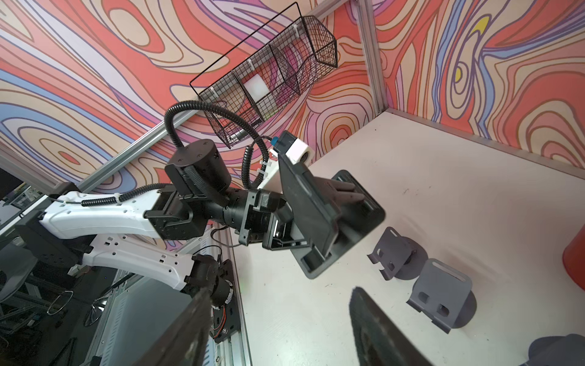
Along the gripper's own axes, the plate @ x=304, y=202 is offset from the fingertips by 1.6 centimetres right, 0.2 centimetres up and 7.6 centimetres forward.
